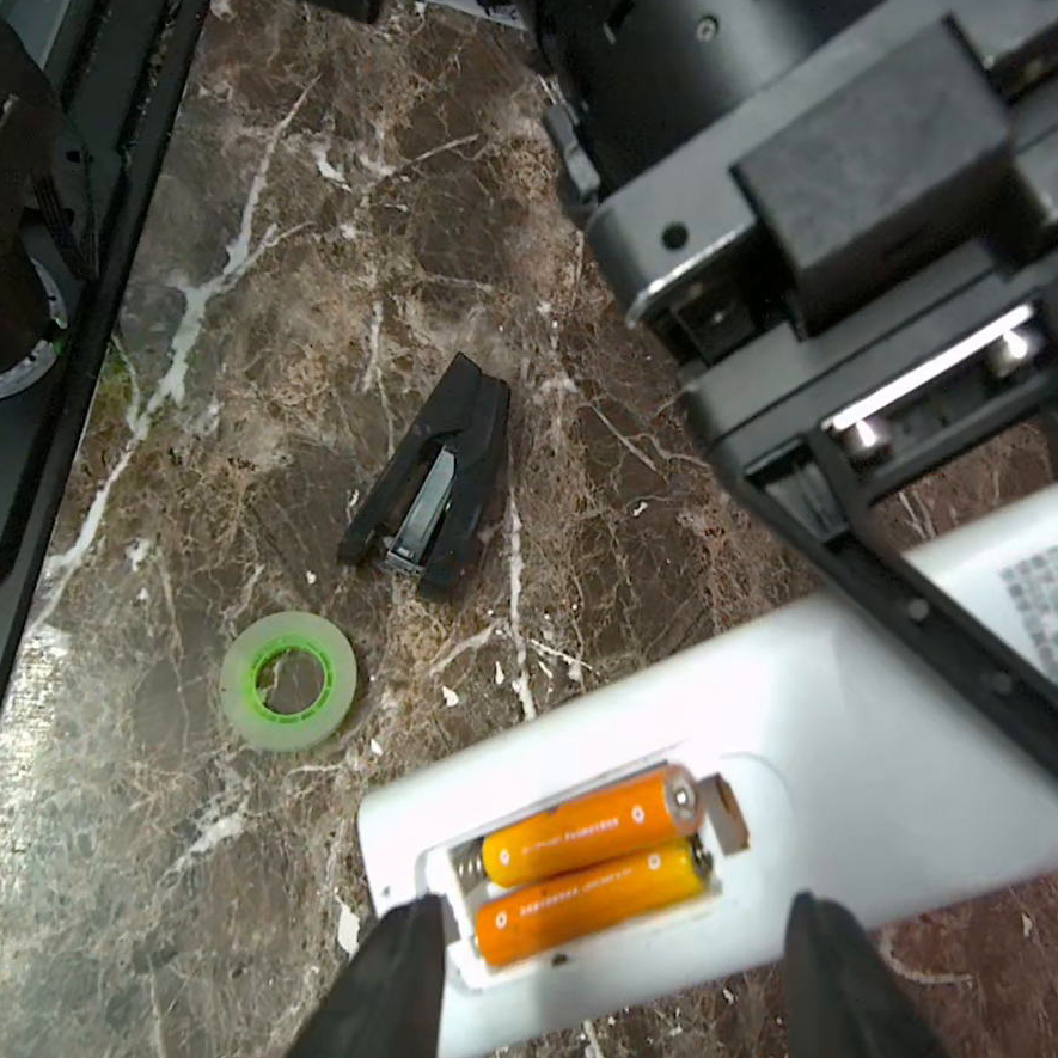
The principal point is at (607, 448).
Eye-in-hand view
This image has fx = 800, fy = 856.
Prompt: Where in 3D space is the tape roll, relative to the camera? Use the camera axes x right, y down, z forward and give the answer in cm.
Response: (-12.7, 5.7, 32.5)

Prompt: xyz of the orange battery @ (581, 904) relative to the camera, in cm, axes x right, y down, z forward.
Response: (-0.4, 6.5, 13.5)

